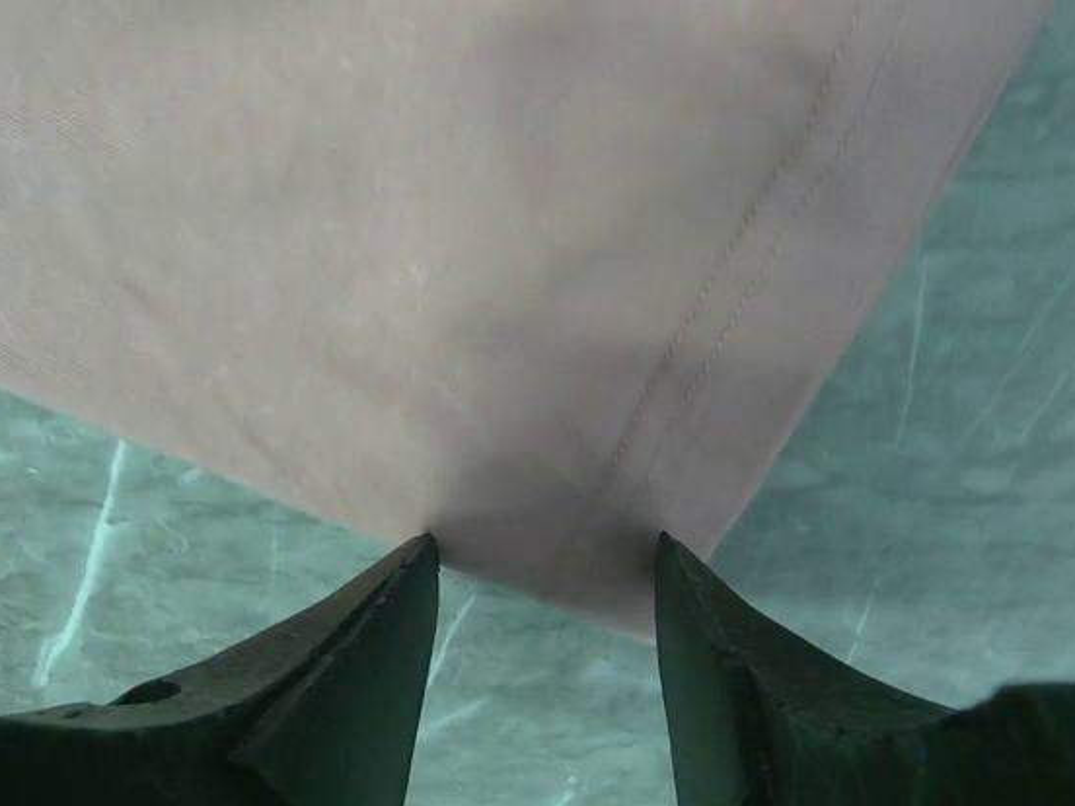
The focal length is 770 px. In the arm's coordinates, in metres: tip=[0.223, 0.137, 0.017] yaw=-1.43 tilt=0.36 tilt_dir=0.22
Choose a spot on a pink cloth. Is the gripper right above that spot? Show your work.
Pink cloth: pixel (505, 277)
Where the gripper would land: (546, 535)
Offset right in the picture ≈ -0.006 m
Offset up in the picture ≈ 0.053 m
Picture right, in the arm's axes = (cos(yaw), sin(yaw)) = (cos(-1.43), sin(-1.43)) = (0.140, -0.990)
Picture up, in the arm's axes = (-sin(yaw), cos(yaw)) = (0.990, 0.140)
Move = offset right × picture right + offset up × picture up = -0.006 × (0.140, -0.990) + 0.053 × (0.990, 0.140) = (0.052, 0.013) m
New position = tip + move = (0.223, 0.137) + (0.052, 0.013) = (0.275, 0.150) m
Length of the move = √(0.052² + 0.013²) = 0.054 m
Lined up (within 0.02 m)? 0.054 ≥ 0.02, so no
